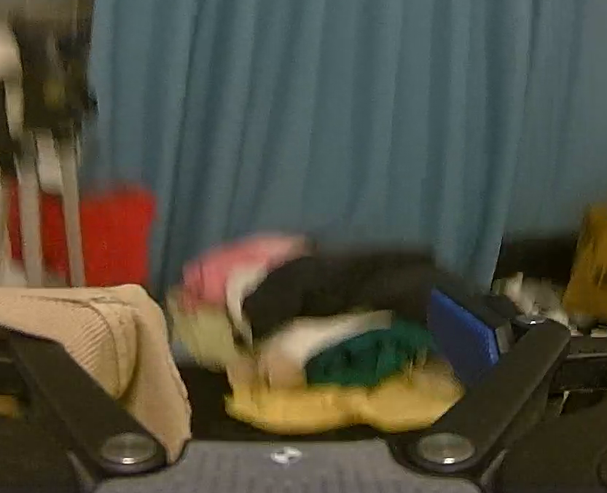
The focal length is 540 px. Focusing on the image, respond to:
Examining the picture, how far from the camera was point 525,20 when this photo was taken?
128.9cm

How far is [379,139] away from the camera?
1.339 metres

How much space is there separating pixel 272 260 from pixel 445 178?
547 millimetres

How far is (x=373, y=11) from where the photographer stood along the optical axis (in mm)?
1261

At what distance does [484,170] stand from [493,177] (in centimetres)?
3.4

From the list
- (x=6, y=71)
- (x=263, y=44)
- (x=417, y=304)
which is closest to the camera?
(x=6, y=71)

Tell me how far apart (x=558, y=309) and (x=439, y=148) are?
53.6cm

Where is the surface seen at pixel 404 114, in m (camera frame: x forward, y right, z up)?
(1.351, 0.263, 0.337)

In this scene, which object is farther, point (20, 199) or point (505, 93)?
point (505, 93)

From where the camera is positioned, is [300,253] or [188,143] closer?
[300,253]

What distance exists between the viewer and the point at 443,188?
1402 millimetres

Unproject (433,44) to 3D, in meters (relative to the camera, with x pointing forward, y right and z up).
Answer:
(1.309, 0.344, 0.519)

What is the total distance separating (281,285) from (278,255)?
136 mm

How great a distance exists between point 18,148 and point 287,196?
0.735m

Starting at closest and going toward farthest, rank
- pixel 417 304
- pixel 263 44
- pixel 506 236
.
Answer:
pixel 417 304 → pixel 263 44 → pixel 506 236

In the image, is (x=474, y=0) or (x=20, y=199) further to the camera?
(x=474, y=0)

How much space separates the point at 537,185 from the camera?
1464mm

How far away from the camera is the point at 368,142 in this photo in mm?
1350

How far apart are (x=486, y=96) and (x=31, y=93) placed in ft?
3.696

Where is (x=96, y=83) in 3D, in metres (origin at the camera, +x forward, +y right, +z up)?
(1.146, -0.481, 0.368)

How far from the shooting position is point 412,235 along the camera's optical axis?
1450 millimetres

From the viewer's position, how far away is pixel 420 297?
1039 millimetres

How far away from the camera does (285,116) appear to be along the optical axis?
130.7 centimetres
